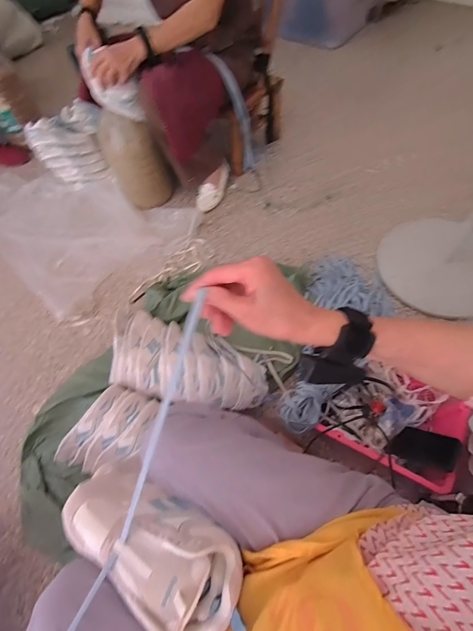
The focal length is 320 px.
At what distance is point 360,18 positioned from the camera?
74.57 inches

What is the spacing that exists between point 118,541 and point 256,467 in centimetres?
18.4

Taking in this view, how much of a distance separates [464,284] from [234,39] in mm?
1117

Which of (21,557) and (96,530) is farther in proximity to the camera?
(21,557)

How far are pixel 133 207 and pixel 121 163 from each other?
0.172 metres

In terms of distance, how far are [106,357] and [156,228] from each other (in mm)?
525

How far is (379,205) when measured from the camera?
4.427 feet

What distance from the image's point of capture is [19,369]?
104.3 cm

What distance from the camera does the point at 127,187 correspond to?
1.232 metres

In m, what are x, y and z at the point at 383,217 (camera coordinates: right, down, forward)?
(0.614, -0.407, 1.335)

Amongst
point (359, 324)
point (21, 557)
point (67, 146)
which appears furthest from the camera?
point (67, 146)

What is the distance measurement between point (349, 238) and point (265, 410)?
0.703 meters

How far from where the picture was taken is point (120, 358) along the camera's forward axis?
852 mm

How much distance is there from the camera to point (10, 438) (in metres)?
0.911

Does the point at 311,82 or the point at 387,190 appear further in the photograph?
the point at 311,82

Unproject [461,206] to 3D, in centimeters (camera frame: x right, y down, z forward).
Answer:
(81.9, -39.8, 116.6)

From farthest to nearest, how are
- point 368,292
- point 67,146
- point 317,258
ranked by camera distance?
1. point 67,146
2. point 317,258
3. point 368,292

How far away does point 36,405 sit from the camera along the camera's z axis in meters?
0.977

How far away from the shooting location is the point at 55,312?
3.511 ft

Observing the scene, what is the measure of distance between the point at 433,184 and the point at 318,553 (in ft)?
4.371

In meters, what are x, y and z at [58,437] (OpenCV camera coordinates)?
(-0.489, 0.335, 0.879)

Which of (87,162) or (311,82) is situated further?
(311,82)

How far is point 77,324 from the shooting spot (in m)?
1.063
